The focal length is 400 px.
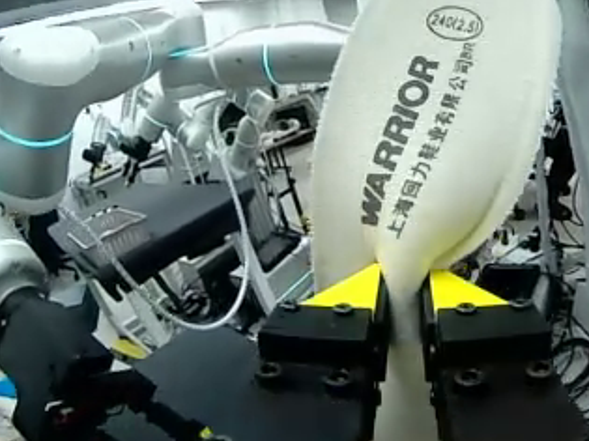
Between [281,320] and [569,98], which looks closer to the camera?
[281,320]

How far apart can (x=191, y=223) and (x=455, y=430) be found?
1.357m

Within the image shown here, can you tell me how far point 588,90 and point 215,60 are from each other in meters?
0.775

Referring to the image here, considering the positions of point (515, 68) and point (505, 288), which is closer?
point (515, 68)

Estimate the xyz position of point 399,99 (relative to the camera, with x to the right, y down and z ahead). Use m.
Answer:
(0.030, -0.034, 0.106)

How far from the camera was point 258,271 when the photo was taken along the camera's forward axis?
169.3 cm

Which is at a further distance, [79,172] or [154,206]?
[79,172]

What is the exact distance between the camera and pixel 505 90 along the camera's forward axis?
0.092m

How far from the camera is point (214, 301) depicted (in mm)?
2145

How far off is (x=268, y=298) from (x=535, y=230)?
3.675ft

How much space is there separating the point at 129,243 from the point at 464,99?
4.223ft

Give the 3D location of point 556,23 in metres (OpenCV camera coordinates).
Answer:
(0.074, -0.055, 0.084)

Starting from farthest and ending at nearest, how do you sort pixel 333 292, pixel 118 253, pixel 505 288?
pixel 118 253 > pixel 505 288 > pixel 333 292

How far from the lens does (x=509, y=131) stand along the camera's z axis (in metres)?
0.092

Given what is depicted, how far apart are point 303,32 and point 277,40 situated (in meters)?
0.040

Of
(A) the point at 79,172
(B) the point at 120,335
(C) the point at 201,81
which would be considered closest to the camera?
(C) the point at 201,81

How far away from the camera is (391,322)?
0.362 feet

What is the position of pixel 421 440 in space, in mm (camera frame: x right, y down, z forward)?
(36, 79, 117)

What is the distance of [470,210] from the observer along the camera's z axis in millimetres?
99

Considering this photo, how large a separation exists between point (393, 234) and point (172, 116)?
1.405m

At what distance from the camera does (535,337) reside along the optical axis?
0.069 meters

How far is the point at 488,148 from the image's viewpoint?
95mm

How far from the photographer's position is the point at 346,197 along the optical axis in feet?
0.387
